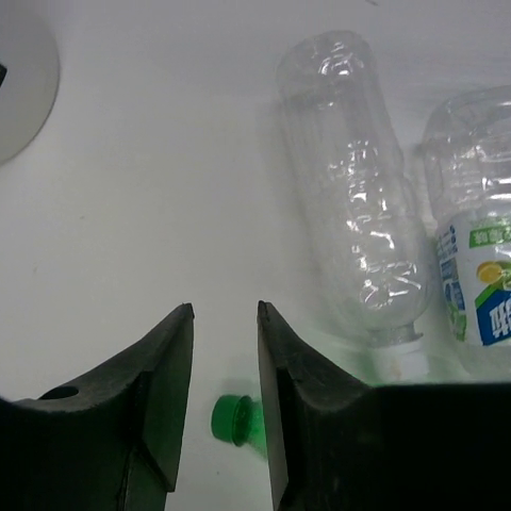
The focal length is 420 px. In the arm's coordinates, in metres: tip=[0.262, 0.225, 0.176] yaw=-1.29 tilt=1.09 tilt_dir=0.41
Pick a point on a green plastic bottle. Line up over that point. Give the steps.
Green plastic bottle: pixel (238, 425)
Going straight down, the gripper lands at: (285, 328)
Offset right in the picture: about -0.028 m
Offset up in the picture: about -0.061 m
Picture right, in the arm's axes = (cos(yaw), sin(yaw)) = (cos(-1.29), sin(-1.29)) = (0.277, -0.961)
Picture up, in the arm's axes = (-sin(yaw), cos(yaw)) = (0.961, 0.277)
Move = offset right * picture right + offset up * picture up = -0.028 * (0.277, -0.961) + (-0.061) * (0.961, 0.277) = (-0.066, 0.010) m
New position = tip + move = (0.262, 0.225) + (-0.066, 0.010) = (0.196, 0.235) m
Distance to move = sqrt((-0.066)^2 + 0.010^2) = 0.067 m
Already lined up (within 0.02 m)? 0.067 >= 0.02, so no
